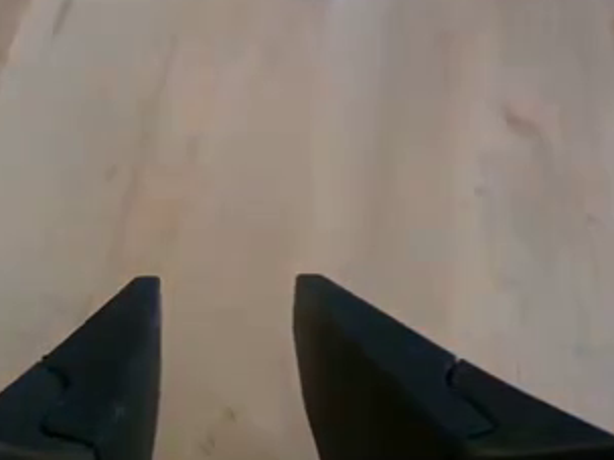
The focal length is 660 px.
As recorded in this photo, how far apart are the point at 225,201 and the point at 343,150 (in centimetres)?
3.5

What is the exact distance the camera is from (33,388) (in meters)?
0.065

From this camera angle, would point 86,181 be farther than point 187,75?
No

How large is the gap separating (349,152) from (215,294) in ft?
0.179

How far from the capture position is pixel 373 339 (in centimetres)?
8.6

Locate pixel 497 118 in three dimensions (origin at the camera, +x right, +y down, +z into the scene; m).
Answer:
(0.051, -0.031, 0.195)

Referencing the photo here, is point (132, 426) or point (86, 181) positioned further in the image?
point (86, 181)

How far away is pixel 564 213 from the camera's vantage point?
0.601 feet

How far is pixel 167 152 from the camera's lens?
0.168 meters

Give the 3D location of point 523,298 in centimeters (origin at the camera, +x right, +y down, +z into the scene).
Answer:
(5.0, 1.6, 16.9)

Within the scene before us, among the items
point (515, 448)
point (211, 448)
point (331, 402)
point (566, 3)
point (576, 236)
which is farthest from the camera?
point (566, 3)

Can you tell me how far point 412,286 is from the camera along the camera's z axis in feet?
0.539

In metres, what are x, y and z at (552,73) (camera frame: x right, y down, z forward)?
(0.069, -0.046, 0.207)

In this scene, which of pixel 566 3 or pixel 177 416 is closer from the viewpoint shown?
pixel 177 416

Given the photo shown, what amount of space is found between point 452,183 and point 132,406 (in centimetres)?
12.7

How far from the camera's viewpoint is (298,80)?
18.8cm

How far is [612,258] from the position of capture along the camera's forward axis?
179 mm

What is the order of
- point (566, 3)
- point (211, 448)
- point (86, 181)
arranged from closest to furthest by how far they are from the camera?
point (211, 448), point (86, 181), point (566, 3)

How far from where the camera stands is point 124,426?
0.219ft

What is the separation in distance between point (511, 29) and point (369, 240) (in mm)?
90

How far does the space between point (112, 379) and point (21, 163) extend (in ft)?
0.354

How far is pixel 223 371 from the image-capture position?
0.475 feet
